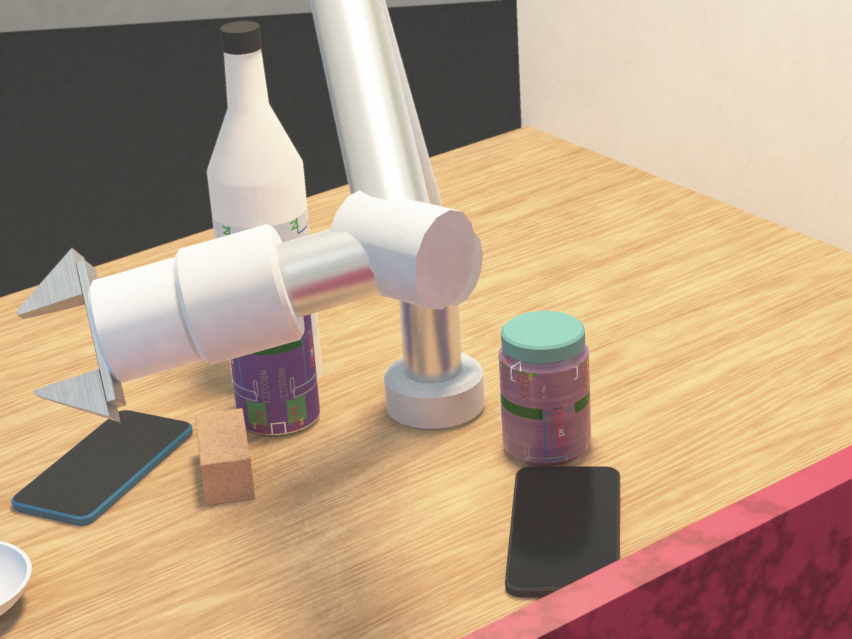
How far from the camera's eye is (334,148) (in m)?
3.780

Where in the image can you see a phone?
(101, 468)

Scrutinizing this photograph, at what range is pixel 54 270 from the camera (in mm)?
1109

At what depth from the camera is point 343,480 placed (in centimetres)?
139.3

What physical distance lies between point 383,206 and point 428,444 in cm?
38.8

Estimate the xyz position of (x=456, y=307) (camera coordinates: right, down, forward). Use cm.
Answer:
(2.3, -0.9, 143.4)

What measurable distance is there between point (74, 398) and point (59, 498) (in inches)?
12.04

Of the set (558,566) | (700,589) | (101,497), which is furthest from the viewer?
(101,497)

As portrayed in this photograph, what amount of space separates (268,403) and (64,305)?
1.135 ft

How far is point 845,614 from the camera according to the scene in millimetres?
867

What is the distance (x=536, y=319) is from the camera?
1.387 meters

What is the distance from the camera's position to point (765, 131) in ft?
5.717

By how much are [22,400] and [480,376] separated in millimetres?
386

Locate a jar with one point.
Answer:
[544,388]

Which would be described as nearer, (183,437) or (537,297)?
(183,437)

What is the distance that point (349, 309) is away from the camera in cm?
165.5

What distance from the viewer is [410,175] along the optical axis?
1104 millimetres

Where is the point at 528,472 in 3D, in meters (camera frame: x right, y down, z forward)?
(0.076, 0.113, 1.372)

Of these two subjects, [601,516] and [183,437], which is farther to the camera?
[183,437]
